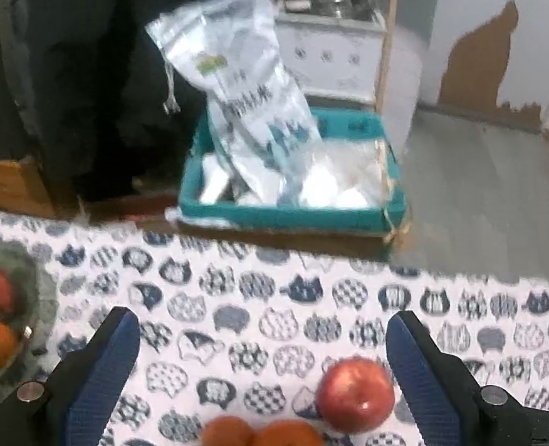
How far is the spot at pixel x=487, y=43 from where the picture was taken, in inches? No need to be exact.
52 in
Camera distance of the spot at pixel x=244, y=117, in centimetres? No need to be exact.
58 cm
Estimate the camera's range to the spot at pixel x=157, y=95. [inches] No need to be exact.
25 in
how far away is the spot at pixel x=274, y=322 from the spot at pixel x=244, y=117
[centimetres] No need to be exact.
32 cm
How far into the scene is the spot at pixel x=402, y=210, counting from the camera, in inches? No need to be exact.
22 in
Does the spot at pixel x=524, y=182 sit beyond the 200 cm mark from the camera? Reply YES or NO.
NO
